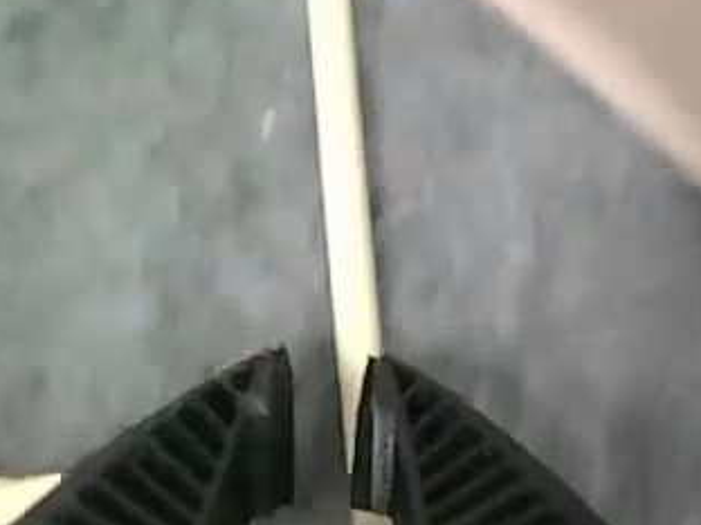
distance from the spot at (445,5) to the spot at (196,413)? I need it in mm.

around 77 mm

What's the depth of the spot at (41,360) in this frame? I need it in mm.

around 147 mm

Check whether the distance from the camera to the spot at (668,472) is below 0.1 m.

no

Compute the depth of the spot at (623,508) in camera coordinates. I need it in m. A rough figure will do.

around 0.15 m

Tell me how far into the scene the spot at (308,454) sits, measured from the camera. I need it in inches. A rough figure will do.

around 6 in

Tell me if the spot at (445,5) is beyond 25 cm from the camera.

no

